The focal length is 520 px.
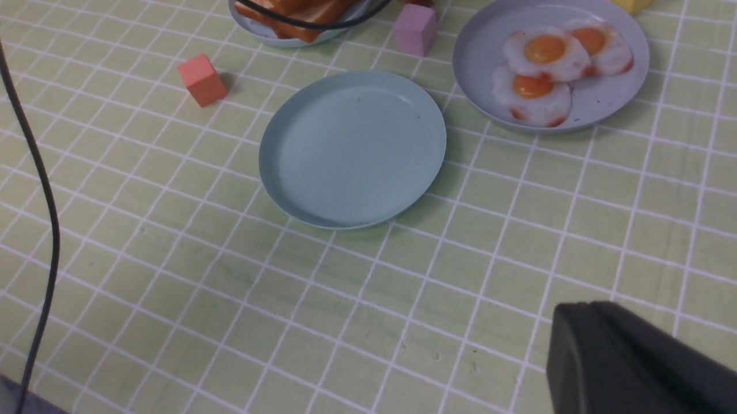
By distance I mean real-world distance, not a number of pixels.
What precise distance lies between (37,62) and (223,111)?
0.298 metres

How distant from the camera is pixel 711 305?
402mm

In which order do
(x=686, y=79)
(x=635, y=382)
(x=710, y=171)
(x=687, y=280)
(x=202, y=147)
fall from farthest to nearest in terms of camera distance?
(x=202, y=147), (x=686, y=79), (x=710, y=171), (x=687, y=280), (x=635, y=382)

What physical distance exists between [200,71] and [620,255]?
0.457m

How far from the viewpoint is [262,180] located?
0.503 metres

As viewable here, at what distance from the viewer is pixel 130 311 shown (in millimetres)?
484

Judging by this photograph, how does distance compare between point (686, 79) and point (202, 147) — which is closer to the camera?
point (686, 79)

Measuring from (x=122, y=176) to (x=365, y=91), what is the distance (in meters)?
0.276

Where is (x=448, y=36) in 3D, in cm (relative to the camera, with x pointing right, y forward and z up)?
(7.6, 58.0, 20.0)

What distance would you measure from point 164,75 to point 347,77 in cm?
23.4

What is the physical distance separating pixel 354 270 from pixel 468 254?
10.2cm

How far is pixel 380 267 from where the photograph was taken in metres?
0.463

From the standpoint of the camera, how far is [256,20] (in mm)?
621

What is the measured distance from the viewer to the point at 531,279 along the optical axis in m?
0.435

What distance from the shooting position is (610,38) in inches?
20.89

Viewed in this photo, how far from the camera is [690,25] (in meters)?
0.532

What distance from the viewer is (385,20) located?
23.91 inches

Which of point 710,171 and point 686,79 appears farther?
point 686,79

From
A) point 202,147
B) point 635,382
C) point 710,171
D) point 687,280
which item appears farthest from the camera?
point 202,147

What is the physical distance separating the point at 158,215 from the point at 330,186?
0.180m

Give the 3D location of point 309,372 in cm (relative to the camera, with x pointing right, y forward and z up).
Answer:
(-5.8, 43.0, -12.9)

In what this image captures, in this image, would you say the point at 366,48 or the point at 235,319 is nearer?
the point at 235,319

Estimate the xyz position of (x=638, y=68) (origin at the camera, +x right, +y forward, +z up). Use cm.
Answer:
(24.9, 50.6, 14.3)
